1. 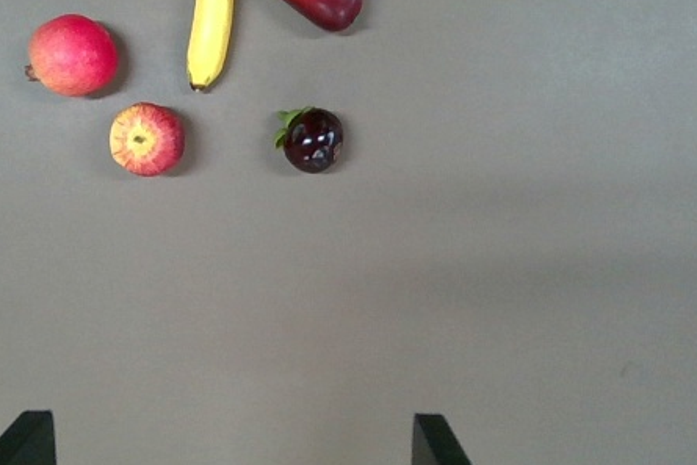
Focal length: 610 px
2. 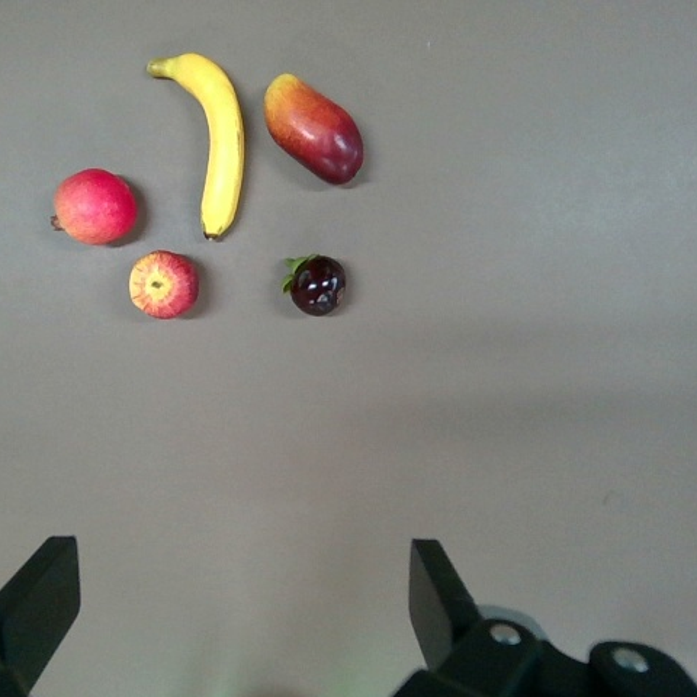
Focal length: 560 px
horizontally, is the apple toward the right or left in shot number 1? Left
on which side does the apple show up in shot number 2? Left
